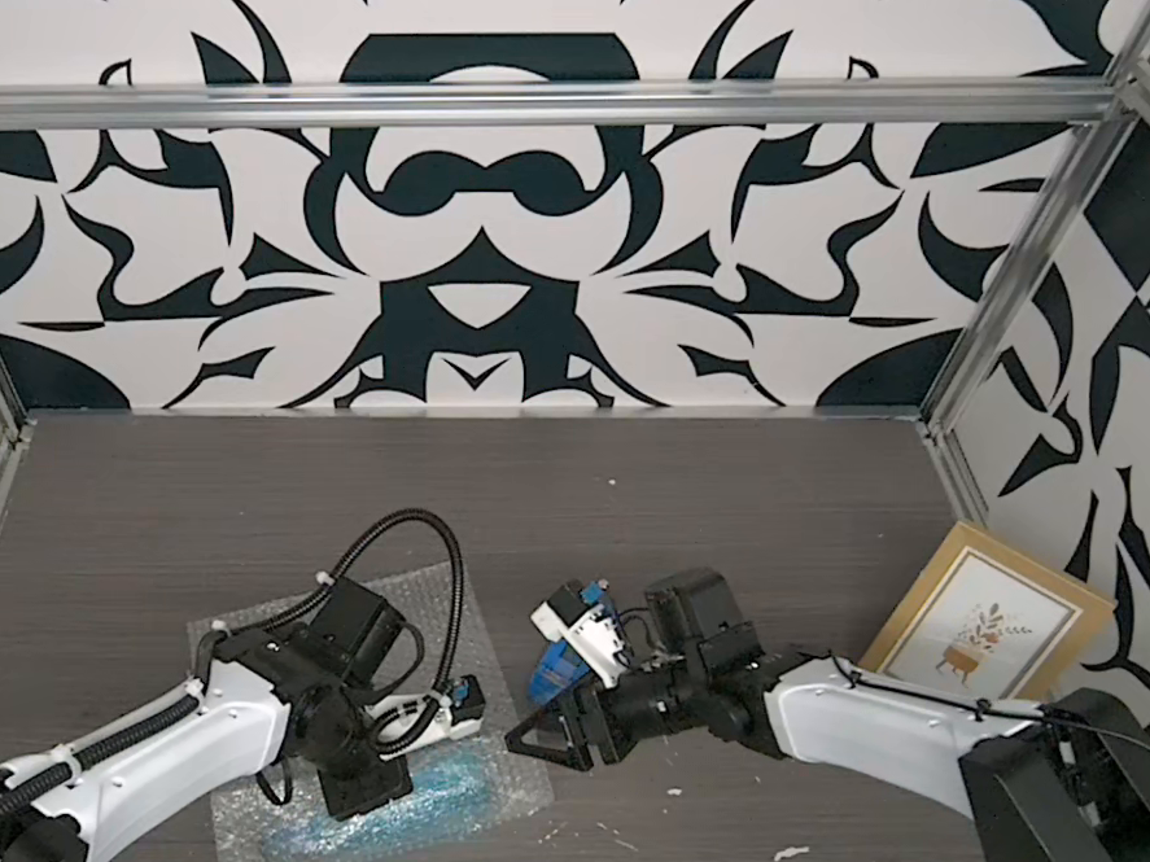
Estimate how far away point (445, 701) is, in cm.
75.4
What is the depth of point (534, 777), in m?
0.866
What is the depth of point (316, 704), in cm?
63.3
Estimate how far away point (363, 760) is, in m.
0.761
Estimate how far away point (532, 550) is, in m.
1.097
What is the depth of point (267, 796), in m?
0.729
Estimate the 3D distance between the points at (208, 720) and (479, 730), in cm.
29.8
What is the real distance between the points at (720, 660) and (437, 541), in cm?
23.4
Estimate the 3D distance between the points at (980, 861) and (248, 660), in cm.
43.1
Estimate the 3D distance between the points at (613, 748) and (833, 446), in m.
0.647
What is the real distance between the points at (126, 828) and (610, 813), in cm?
52.6
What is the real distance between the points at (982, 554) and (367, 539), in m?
0.577
